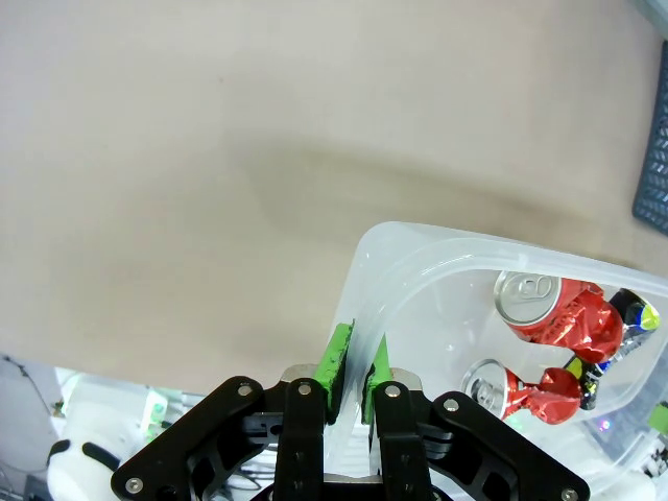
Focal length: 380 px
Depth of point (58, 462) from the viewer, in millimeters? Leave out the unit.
340
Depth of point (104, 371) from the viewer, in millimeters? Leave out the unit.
378
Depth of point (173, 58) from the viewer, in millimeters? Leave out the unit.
273
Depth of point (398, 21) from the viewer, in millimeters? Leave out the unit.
289
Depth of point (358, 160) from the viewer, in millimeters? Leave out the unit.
335
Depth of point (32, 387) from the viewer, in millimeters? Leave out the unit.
1355
